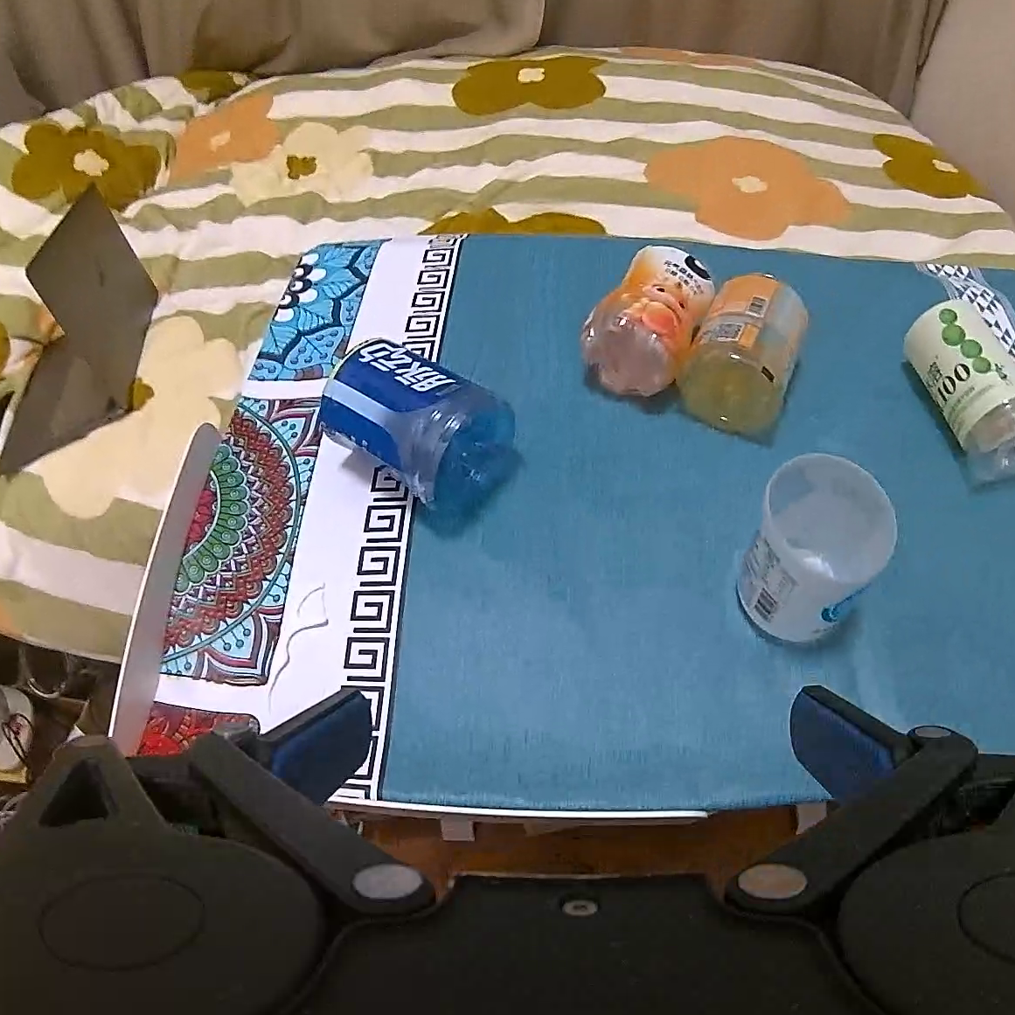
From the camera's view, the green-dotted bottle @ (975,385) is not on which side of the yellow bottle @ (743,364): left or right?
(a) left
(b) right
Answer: (a) left
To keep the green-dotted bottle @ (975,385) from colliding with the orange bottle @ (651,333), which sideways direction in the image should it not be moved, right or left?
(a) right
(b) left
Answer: (b) left
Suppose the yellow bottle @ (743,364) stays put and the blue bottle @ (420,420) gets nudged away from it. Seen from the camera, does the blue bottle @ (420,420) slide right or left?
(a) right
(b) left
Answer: (b) left
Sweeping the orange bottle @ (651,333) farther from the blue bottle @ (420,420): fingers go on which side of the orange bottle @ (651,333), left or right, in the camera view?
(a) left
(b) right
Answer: (a) left
